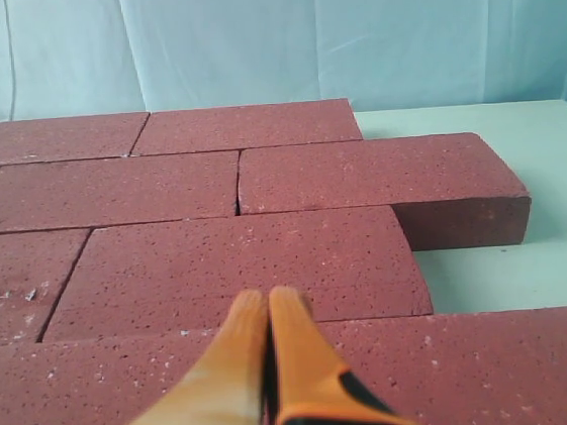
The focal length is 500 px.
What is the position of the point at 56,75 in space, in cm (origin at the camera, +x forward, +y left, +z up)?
(68.0, 31.4, 19.0)

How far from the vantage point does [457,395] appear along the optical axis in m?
0.255

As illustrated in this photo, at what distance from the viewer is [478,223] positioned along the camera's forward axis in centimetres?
41.0

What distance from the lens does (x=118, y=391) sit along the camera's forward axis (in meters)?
0.264

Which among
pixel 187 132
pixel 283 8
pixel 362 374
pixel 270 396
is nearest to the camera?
pixel 270 396

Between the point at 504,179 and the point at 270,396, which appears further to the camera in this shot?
the point at 504,179

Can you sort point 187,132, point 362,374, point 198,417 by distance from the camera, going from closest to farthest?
point 198,417, point 362,374, point 187,132

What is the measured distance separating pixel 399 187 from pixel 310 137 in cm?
12.6

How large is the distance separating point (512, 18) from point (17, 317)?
637 millimetres

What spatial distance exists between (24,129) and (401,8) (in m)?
0.480

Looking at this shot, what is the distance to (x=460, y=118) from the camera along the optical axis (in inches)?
25.06

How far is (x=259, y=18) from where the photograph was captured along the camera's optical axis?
0.635 metres

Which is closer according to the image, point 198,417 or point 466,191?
point 198,417

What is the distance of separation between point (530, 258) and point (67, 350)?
0.346 metres

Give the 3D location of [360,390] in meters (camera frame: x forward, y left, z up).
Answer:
(0.078, -0.012, -0.027)

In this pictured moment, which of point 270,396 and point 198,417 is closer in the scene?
point 198,417

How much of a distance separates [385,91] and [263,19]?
19.3 centimetres

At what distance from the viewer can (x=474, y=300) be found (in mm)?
376

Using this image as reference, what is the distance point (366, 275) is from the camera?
32.9 centimetres

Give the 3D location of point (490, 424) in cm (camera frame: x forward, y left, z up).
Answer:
(24.2, -9.7, -9.9)

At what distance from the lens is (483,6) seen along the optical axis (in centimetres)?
62.4

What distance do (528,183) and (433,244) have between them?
153 millimetres

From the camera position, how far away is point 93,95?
0.694 meters
